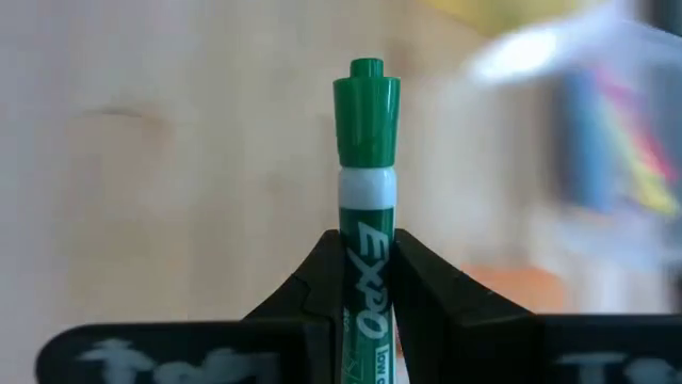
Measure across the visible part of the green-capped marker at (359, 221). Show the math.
Physical span ≈ 1.4 cm
Edges: (340, 221), (393, 221)
Span in pixels = 393 - 340 = 53 px
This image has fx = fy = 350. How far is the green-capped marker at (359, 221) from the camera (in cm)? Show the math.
Distance = focal length * physical span / span in pixels = 350 * 1.4 / 53 = 9.2 cm
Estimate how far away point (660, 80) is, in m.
0.325
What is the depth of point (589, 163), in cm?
27.8
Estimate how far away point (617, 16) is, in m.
0.363
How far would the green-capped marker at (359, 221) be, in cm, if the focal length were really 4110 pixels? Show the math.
Distance = focal length * physical span / span in pixels = 4110 * 1.4 / 53 = 108.6 cm
